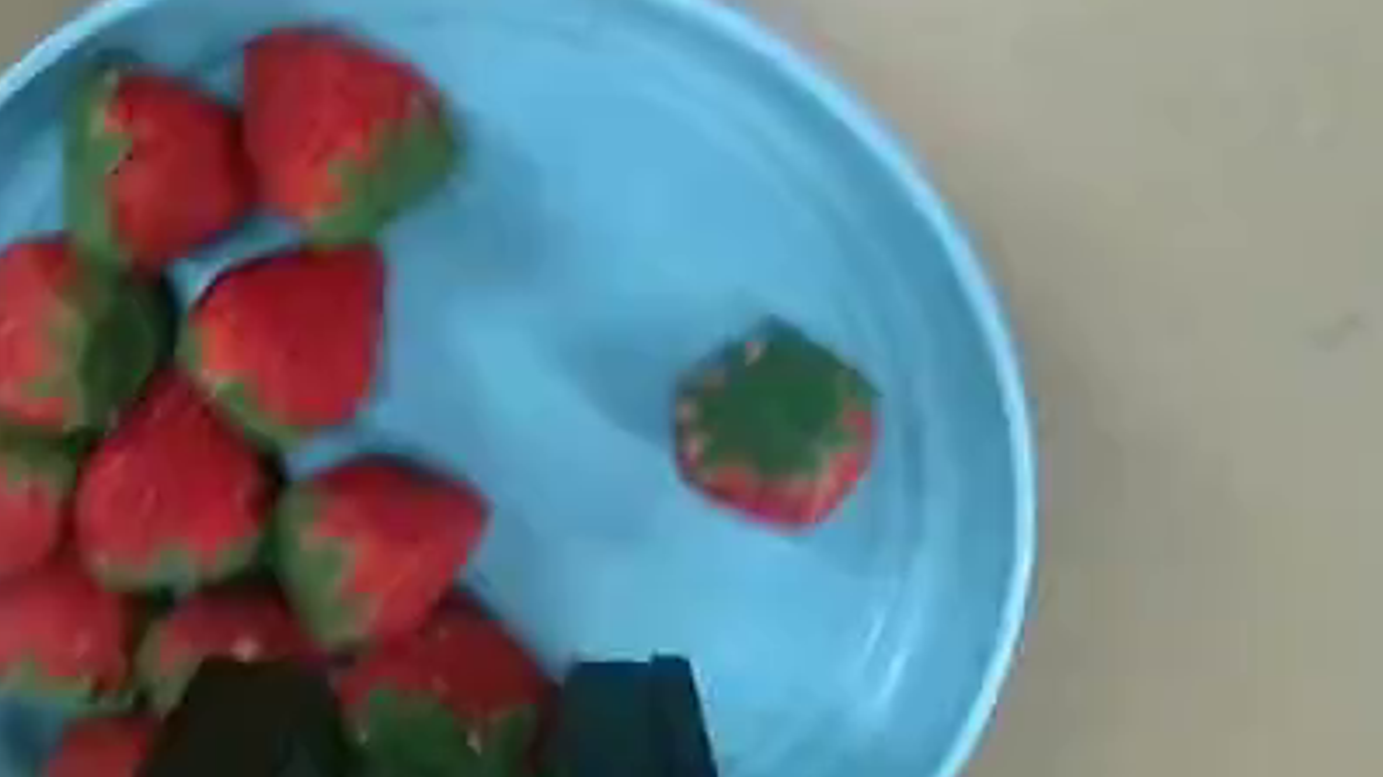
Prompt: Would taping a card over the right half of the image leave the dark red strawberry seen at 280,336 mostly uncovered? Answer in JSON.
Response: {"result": "yes"}

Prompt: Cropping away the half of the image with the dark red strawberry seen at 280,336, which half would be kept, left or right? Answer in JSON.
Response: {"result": "right"}

